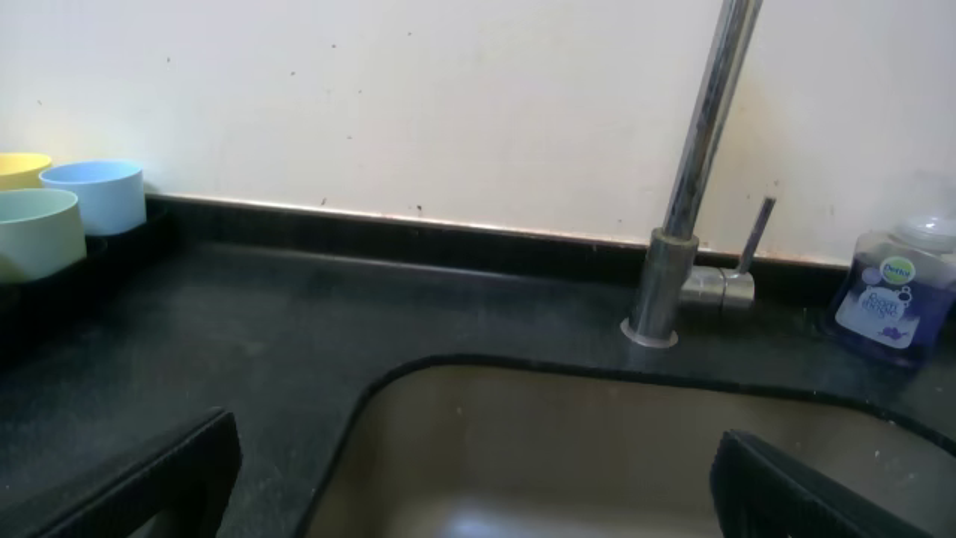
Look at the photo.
(1) How far forward is the blue soap bottle at 889,293, measured from the fingertips along where the gripper points? A rough figure will do. Reply in plain English.
Solution: That'd be 26 centimeters.
(2) How far must I push the gripper forward so the fingertips line up with the tap at 690,195? A rough figure will do. Reply in plain English.
Solution: Something like 27 centimeters.
(3) Relative to my fingertips, how far to the side is the tap at 690,195? A rough figure will do. Reply in plain English.
Solution: From here, 14 centimeters to the right.
(4) To grab the blue soap bottle at 889,293, do I steer left or right? Reply in plain English.
Solution: It's right for the blue soap bottle at 889,293.
